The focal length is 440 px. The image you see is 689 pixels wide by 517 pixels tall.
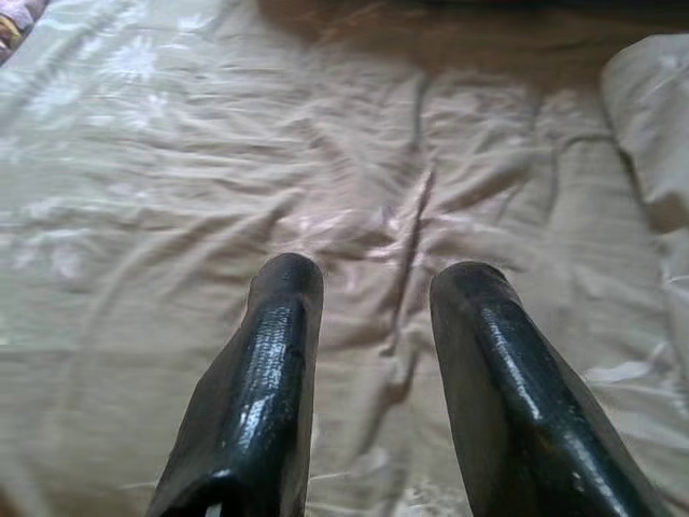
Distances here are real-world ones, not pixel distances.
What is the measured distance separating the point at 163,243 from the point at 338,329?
0.19 meters

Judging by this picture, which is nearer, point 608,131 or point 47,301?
point 47,301

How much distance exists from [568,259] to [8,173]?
0.60 metres

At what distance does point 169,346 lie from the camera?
14.75 inches

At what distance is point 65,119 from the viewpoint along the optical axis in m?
0.52

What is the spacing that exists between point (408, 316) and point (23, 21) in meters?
0.68

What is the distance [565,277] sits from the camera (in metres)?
0.40

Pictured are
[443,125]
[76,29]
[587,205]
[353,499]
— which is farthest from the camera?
[76,29]

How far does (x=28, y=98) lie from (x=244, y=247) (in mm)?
370

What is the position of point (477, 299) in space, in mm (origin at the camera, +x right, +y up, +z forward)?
(24, -8, 80)

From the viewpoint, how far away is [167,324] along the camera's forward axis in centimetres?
38.4

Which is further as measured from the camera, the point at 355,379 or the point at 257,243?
the point at 257,243

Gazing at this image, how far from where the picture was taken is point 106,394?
14.00 inches

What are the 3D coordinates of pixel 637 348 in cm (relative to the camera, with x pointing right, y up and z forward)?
(24.5, -7.4, 35.9)

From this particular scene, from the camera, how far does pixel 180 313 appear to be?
38.9 centimetres

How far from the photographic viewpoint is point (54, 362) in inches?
14.53

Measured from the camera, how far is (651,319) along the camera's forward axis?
368 millimetres

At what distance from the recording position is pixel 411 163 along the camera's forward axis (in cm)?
47.7

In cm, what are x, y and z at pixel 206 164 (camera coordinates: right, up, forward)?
(-15.5, 10.5, 47.7)

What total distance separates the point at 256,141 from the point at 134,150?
14.0 cm

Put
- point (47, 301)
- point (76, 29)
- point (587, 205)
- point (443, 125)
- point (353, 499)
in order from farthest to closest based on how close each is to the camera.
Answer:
point (76, 29) > point (443, 125) > point (587, 205) > point (47, 301) > point (353, 499)

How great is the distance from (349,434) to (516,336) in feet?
0.95

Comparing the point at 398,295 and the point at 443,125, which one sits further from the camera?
the point at 443,125
